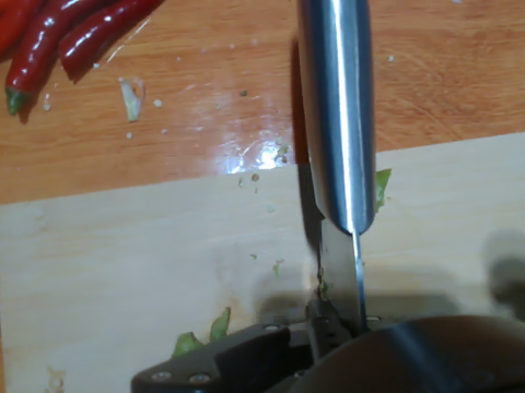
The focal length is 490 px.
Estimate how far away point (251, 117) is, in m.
0.274
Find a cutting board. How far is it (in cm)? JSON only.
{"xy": [125, 262], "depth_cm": 25.3}
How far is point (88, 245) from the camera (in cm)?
25.4
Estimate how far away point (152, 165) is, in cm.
27.4
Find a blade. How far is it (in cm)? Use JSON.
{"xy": [341, 258], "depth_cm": 17.2}
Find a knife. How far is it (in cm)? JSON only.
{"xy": [334, 20], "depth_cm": 15.8}
